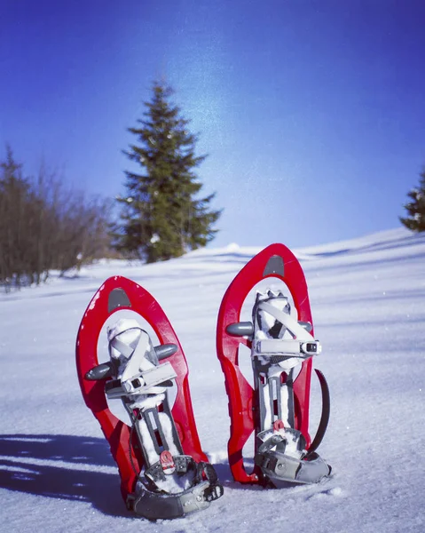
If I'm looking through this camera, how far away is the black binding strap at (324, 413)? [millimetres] It's 1587 millimetres away.
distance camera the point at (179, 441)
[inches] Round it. Depth: 61 inches.
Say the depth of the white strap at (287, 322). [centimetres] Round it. Approximately 155 centimetres.
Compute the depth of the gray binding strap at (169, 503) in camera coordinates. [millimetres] Maybe 1416 millimetres.
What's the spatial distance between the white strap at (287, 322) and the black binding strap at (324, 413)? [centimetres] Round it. They're about 23 centimetres apart.
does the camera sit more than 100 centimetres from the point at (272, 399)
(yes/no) Yes.
